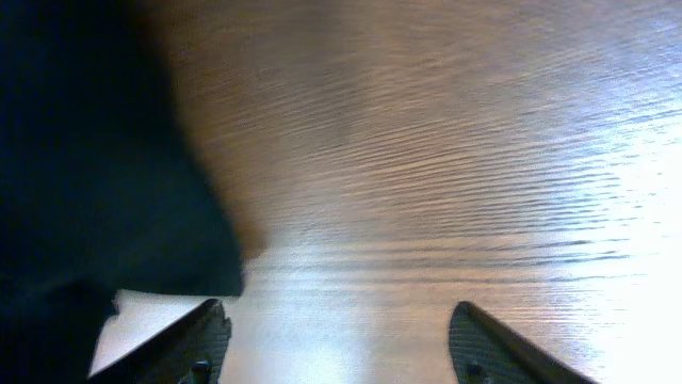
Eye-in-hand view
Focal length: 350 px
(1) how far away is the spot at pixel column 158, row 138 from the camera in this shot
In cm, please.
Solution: 16.0 cm
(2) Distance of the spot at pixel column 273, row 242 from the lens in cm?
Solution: 18.8 cm
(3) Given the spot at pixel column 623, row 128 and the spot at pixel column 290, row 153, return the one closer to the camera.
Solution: The spot at pixel column 623, row 128
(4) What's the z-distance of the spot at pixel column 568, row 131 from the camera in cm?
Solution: 11.5 cm
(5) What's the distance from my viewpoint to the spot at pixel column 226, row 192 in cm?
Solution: 17.7 cm
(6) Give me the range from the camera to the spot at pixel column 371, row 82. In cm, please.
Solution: 12.5 cm
